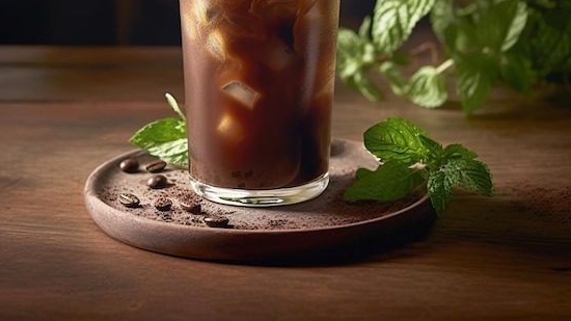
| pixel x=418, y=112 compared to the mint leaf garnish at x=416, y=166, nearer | the mint leaf garnish at x=416, y=166 |
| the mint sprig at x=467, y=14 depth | 1.020 m |
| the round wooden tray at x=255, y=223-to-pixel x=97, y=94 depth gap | 0.283 m |
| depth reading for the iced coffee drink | 0.758 m |
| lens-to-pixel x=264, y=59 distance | 0.760 m |
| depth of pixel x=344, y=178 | 0.801 m |
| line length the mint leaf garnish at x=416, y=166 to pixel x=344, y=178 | 0.038 m |
